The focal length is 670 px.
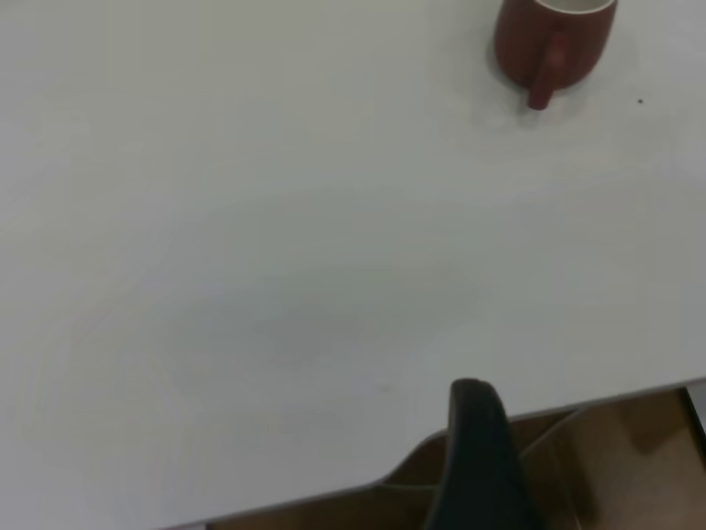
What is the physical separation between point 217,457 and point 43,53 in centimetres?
39.0

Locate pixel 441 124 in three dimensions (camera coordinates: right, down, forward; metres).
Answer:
(0.068, -0.124, 0.565)

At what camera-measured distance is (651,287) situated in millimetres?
501

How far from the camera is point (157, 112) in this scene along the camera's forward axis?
1.859 ft

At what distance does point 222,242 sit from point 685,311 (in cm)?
34.4

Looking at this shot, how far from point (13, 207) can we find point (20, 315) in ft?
0.305

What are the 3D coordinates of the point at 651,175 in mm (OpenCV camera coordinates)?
(232, -78, 545)

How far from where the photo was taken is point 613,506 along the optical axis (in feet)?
4.160

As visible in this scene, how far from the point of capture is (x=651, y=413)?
1.348 meters

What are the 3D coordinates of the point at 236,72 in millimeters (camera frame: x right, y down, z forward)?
(-107, -174, 587)

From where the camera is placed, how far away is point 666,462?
130.4 centimetres

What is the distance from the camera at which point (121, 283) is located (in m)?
0.499

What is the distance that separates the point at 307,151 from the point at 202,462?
0.835 ft

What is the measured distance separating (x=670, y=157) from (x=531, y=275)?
6.41 inches

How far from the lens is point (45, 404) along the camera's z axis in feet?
1.509

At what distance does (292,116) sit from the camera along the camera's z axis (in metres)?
0.567

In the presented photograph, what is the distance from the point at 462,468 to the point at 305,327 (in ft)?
1.297

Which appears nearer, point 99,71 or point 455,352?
point 455,352

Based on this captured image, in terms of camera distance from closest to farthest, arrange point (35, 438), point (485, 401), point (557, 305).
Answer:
point (485, 401)
point (35, 438)
point (557, 305)

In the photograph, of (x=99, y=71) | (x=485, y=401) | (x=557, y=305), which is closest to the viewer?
(x=485, y=401)

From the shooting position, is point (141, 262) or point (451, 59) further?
point (451, 59)

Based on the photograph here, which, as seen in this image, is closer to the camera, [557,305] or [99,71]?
[557,305]

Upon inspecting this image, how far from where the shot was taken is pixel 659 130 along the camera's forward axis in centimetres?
56.3
